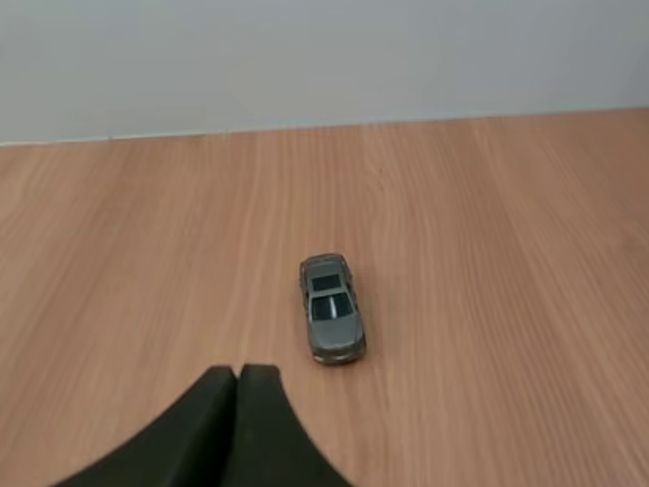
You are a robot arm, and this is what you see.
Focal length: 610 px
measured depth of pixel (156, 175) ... 43.5 cm.
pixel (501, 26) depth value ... 43.5 cm.
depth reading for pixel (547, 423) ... 25.5 cm.
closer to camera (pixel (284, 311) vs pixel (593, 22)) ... Pixel (284, 311).
